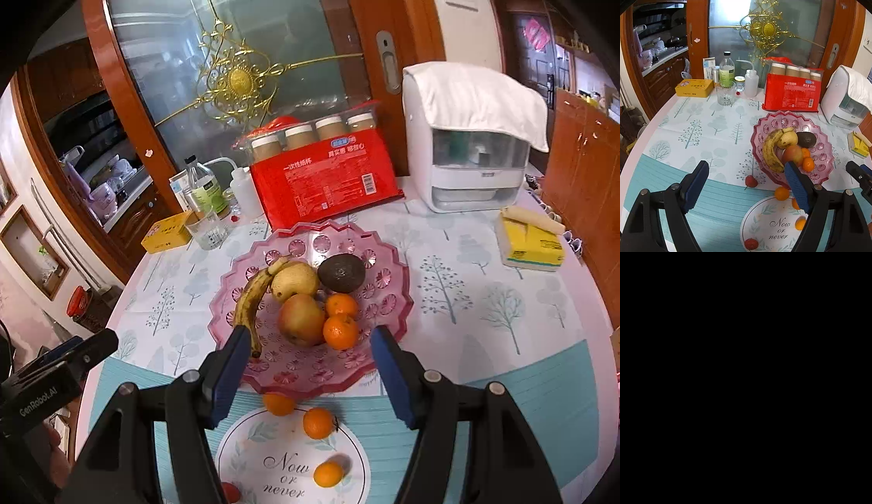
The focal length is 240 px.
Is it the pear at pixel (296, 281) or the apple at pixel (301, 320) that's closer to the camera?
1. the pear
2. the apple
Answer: 2
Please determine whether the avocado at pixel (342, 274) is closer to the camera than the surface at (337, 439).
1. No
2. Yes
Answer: 1
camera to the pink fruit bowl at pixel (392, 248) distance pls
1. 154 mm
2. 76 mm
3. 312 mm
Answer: 3
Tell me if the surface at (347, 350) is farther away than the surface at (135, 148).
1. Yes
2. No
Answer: 2
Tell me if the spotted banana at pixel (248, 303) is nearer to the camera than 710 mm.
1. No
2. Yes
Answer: 2
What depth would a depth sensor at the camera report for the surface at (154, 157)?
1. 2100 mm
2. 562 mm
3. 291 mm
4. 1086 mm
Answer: 2
